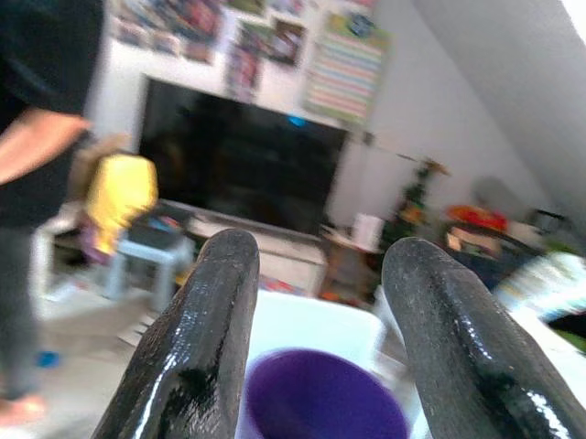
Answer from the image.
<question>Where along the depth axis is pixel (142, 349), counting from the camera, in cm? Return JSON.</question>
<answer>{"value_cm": 6.2}</answer>
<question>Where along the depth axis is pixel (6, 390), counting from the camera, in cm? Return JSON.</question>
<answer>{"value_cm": 106.2}</answer>
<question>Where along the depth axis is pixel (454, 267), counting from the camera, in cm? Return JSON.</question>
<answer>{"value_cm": 8.4}</answer>
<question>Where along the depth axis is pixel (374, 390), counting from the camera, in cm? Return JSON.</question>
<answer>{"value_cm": 72.4}</answer>
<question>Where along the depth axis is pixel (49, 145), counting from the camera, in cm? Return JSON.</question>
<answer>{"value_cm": 77.7}</answer>
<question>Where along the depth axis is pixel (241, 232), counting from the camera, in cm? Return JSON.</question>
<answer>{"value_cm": 9.9}</answer>
